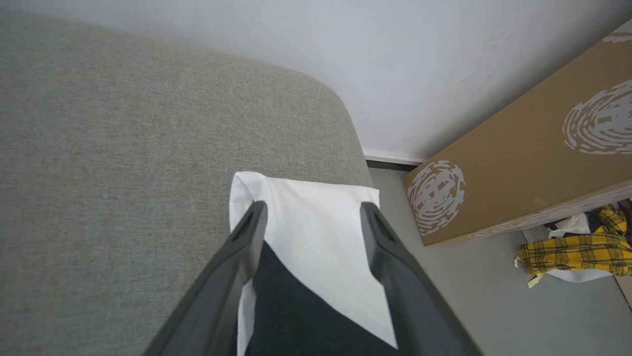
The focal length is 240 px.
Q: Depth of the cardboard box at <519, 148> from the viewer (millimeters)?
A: Somewhere near 524 millimetres.
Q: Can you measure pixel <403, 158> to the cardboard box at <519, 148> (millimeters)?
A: About 315 millimetres.
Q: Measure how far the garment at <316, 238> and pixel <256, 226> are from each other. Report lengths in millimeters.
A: Best guess: 121 millimetres.
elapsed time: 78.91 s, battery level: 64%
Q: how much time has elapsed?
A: 78.91 seconds have elapsed.
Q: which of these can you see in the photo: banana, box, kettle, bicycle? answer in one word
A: box
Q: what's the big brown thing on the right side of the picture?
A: a cardboard box
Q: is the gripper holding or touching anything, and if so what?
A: it looks to have a piece of black and white fabric between its fingers, though it's not clear if it's actually gripping it.
